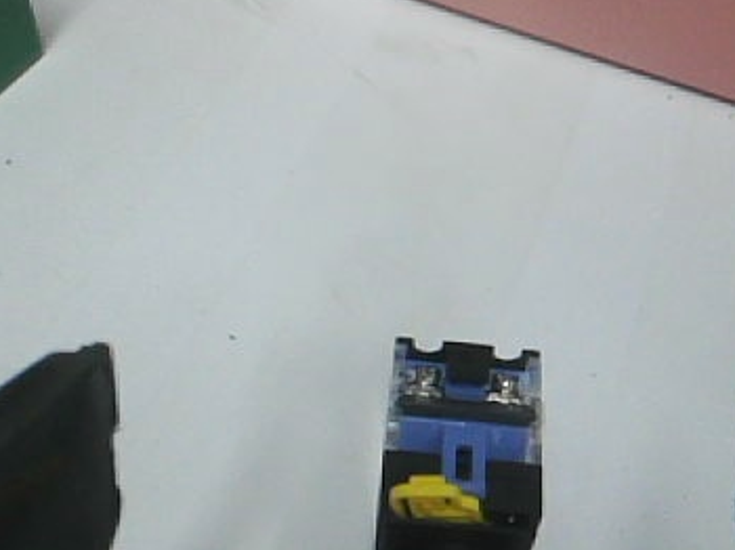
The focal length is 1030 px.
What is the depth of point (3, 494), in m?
0.087
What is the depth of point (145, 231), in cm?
25.0
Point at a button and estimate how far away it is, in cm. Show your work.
Location: (454, 538)
Edges: (377, 530), (534, 541)
Size in pixels = √((534 - 377)² + (541 - 530)²) = 157 px
True size ≈ 2.8 cm
Depth = focal length × true size / size in pixels = 1030 × 2.8 / 157 = 18.4 cm
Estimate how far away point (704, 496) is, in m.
0.219
